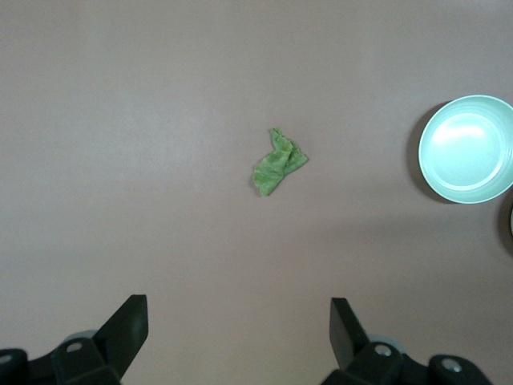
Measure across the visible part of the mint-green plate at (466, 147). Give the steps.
True size ≈ 19.7 cm
Opposite edges: (465, 96), (465, 203)
Size in pixels = 203 - 96 = 107 px
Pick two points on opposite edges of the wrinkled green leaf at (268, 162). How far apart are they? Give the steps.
True size ≈ 9.9 cm
Opposite edges: (253, 176), (292, 142)
Size in pixels = √((292 - 253)² + (176 - 142)²) = 52 px
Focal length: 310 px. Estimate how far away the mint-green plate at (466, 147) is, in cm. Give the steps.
Distance from the camera = focal length × true size / size in pixels = 310 × 19.7 / 107 = 57.1 cm
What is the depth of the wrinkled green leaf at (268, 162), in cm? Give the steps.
Distance from the camera = focal length × true size / size in pixels = 310 × 9.9 / 52 = 59.0 cm
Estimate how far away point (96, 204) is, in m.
0.629
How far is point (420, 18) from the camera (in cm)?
57.0
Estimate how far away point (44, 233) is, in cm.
64.0
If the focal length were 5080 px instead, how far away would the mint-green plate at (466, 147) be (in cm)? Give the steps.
Distance from the camera = focal length × true size / size in pixels = 5080 × 19.7 / 107 = 935.3 cm
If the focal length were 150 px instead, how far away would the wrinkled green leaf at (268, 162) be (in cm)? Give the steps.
Distance from the camera = focal length × true size / size in pixels = 150 × 9.9 / 52 = 28.6 cm
